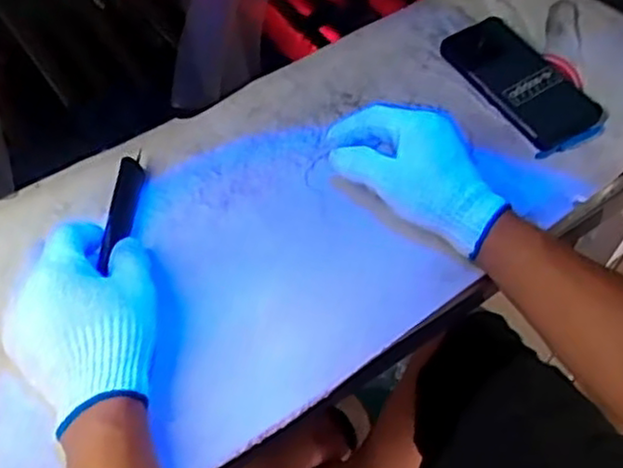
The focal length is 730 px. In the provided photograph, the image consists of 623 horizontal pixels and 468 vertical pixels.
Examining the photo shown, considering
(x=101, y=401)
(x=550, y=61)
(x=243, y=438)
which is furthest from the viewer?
(x=550, y=61)

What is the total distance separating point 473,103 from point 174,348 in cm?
38.7

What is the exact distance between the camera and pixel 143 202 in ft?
2.117

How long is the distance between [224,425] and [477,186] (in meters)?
0.275

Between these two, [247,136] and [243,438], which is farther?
[247,136]

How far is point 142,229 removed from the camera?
629 millimetres

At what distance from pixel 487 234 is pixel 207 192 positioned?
248 millimetres

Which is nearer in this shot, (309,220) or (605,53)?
(309,220)

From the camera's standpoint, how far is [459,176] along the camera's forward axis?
59.6cm

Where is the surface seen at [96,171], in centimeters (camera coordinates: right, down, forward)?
(-19.0, -5.5, 65.3)

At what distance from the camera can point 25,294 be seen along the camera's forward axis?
0.508 m

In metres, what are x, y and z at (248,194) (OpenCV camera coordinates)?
(-0.056, -0.035, 0.657)

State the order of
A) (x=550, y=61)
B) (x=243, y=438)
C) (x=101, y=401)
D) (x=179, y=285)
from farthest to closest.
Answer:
1. (x=550, y=61)
2. (x=179, y=285)
3. (x=243, y=438)
4. (x=101, y=401)

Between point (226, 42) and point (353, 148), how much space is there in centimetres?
16.3

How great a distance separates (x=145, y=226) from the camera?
2.071 ft

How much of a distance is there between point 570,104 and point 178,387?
18.12 inches

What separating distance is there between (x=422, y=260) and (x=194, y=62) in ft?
0.902

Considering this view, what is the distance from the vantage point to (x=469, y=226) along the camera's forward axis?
58.9cm

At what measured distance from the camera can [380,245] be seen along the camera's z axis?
0.640 m

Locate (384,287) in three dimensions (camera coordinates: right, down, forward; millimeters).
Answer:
(62, 46, 620)

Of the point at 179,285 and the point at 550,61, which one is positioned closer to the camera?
the point at 179,285

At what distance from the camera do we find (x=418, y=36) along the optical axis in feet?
2.555

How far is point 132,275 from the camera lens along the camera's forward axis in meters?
0.540
